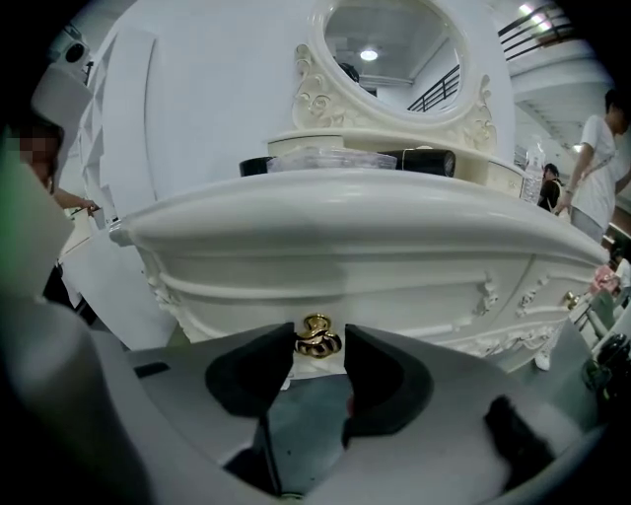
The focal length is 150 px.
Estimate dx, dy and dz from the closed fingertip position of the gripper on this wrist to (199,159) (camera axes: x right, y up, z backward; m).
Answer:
(-0.455, 0.418, -0.331)

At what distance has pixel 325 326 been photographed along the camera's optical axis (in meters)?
0.094

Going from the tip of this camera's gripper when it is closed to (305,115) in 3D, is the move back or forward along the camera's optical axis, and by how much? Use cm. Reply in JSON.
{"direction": "forward", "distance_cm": 22.4}

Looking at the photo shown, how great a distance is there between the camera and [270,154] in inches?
11.80

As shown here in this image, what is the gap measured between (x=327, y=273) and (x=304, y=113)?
47.2 cm

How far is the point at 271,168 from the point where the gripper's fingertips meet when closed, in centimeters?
13.4

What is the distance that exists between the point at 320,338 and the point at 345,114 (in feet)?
1.611

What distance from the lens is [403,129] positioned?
0.988 ft

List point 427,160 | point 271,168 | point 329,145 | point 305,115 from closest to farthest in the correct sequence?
point 427,160, point 271,168, point 329,145, point 305,115

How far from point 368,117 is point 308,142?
0.682 feet

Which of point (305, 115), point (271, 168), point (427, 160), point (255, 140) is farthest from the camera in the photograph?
point (255, 140)

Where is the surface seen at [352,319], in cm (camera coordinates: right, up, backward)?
(2.4, -4.6, -9.5)

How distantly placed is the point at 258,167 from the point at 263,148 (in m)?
0.388

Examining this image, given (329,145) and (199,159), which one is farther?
(199,159)

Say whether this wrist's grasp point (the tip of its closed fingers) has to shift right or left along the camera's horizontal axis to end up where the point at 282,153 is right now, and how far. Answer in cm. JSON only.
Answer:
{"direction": "left", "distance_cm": 7.0}

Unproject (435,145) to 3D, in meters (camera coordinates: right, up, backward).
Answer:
(0.262, 0.238, -0.236)

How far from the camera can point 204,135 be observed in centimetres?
39.5

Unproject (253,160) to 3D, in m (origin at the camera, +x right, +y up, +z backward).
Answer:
(-0.061, 0.088, -0.123)

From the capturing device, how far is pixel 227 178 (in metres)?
0.449

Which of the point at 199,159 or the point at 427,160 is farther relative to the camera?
the point at 199,159

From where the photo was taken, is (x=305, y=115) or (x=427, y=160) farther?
(x=305, y=115)

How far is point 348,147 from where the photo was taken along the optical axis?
29.2 centimetres

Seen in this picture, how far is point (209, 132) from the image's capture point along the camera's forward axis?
1.280 ft

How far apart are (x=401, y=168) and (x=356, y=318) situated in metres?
0.122

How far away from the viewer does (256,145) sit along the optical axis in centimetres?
40.0

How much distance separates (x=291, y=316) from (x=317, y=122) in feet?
1.535

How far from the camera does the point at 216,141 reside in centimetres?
40.4
